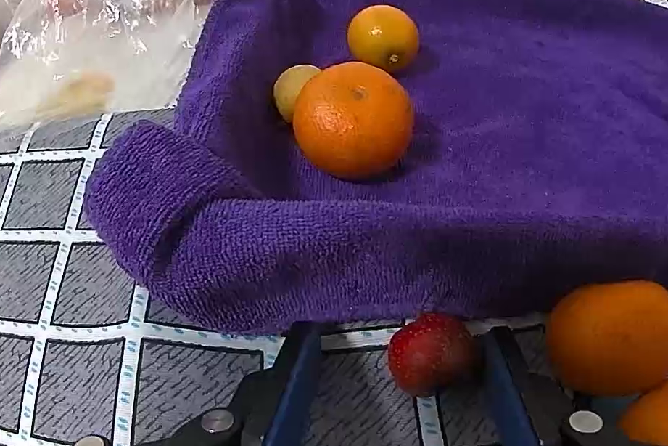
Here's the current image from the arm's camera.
Relative to the small yellow-tan fruit seen at (285, 91), the purple fleece towel seen at (559, 163) is on the right in the image.
the red fruit seen at (434, 349) is the destination; in depth from the camera, the small yellow-tan fruit seen at (285, 91) goes closer
The purple fleece towel seen at (559, 163), when compared with the red fruit seen at (434, 349) in the photo, sits on the right.
The answer for where the small yellow-tan fruit seen at (285, 91) is vertically in the image relative to the purple fleece towel seen at (559, 163) is up.
